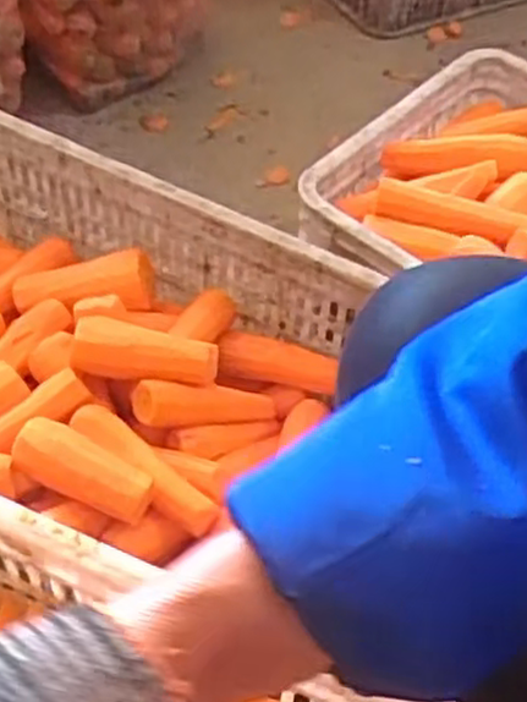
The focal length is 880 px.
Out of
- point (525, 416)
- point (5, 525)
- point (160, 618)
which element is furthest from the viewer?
point (5, 525)

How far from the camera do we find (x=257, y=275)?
804mm

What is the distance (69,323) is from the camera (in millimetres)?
825

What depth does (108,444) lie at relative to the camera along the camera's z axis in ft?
2.29

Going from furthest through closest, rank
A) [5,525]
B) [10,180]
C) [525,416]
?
[10,180], [5,525], [525,416]

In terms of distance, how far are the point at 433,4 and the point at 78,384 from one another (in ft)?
3.77

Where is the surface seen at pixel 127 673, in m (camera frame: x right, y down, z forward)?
(-0.039, 0.093, 0.245)

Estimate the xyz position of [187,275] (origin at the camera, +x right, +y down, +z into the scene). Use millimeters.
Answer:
(-73, -70, 864)

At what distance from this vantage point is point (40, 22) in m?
1.30

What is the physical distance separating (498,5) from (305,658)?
1607 millimetres

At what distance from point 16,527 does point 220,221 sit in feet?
1.20

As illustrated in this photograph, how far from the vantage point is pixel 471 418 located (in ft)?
0.98

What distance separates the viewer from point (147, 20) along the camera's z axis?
133.0cm

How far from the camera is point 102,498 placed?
0.66m

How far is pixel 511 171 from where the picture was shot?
2.944ft

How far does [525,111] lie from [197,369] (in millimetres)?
482

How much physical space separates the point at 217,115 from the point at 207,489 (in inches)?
32.44

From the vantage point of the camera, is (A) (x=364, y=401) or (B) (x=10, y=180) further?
(B) (x=10, y=180)

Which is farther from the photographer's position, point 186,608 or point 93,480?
point 93,480

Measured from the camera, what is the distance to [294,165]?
1287mm

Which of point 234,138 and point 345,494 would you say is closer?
point 345,494

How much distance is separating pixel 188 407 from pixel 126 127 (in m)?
0.74

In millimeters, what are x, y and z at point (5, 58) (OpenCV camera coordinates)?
(-337, -377, 1211)
